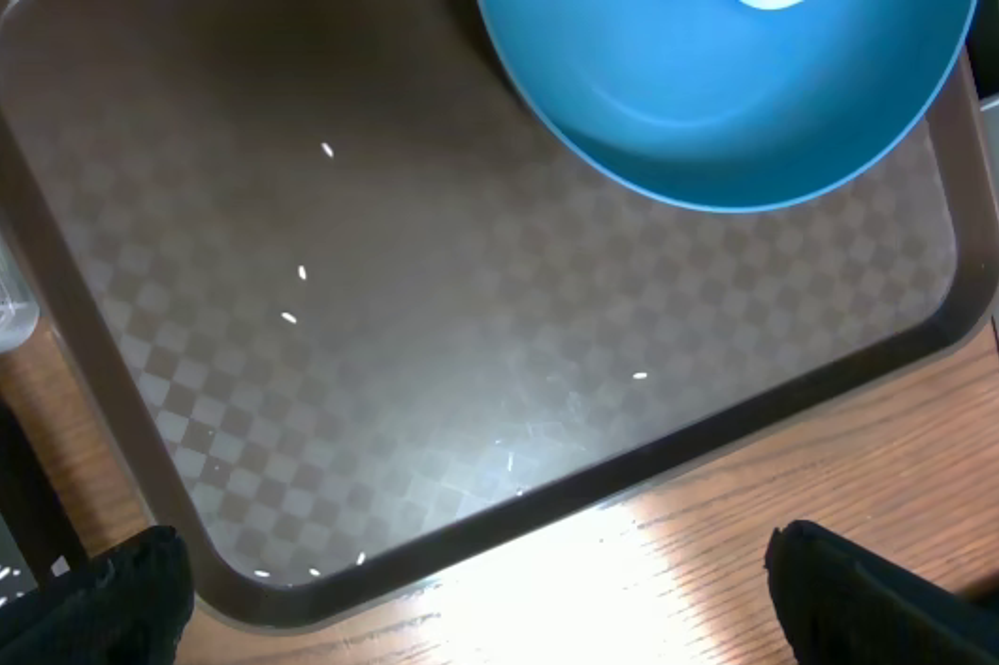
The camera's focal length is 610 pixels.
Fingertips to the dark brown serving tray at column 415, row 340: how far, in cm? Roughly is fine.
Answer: 18
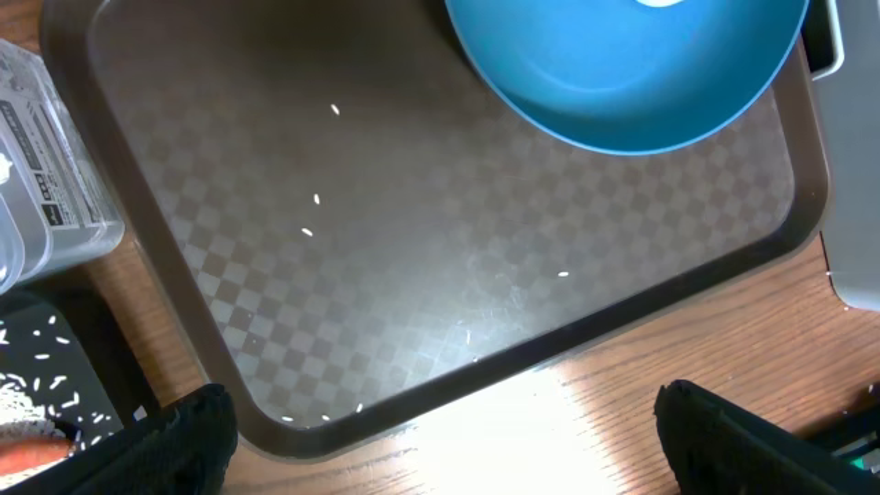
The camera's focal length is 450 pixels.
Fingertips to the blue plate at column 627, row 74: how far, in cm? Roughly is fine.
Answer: 26
